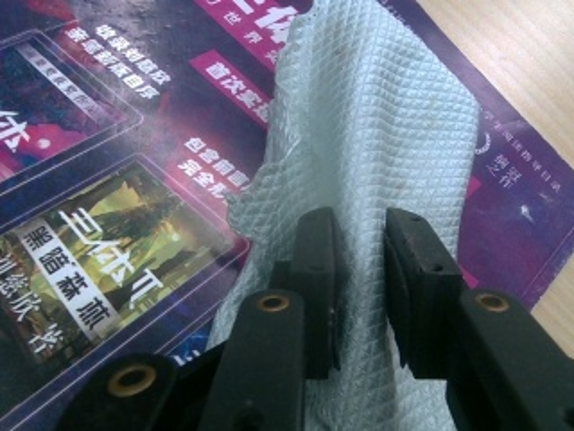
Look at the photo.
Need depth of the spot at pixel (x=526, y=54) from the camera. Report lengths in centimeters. It's 18.2 centimeters away.
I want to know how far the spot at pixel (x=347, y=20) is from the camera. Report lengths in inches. 4.0 inches, roughly.
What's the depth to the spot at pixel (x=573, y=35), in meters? I'd estimate 0.196 meters.
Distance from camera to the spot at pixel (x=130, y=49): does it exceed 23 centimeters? no
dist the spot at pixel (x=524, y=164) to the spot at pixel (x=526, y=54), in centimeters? The distance is about 7.5 centimeters.
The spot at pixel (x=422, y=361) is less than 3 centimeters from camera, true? no
